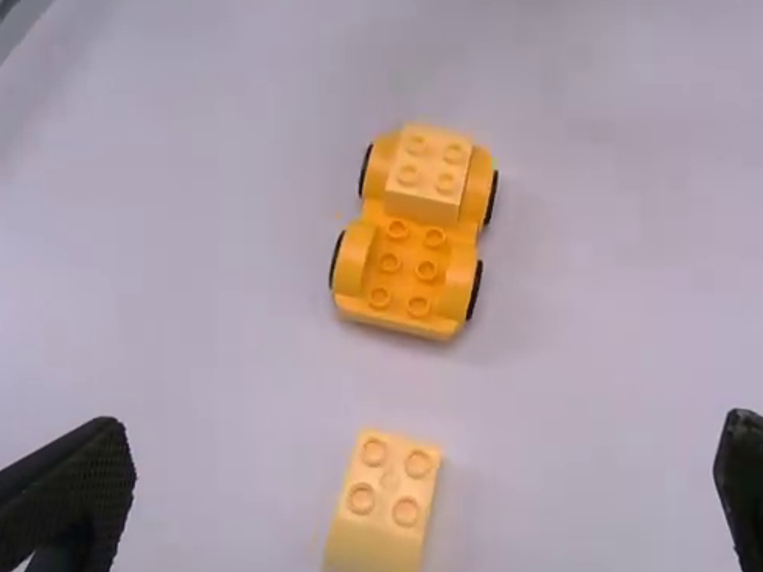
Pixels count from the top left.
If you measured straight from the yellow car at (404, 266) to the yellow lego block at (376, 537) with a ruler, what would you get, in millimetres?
~101 mm.
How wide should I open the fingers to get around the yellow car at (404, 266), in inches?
~2.0 in.
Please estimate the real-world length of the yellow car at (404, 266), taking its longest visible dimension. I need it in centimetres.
~8.9 cm.
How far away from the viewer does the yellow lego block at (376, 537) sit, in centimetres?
~20.2 cm.
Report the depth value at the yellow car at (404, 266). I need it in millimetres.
~254 mm.
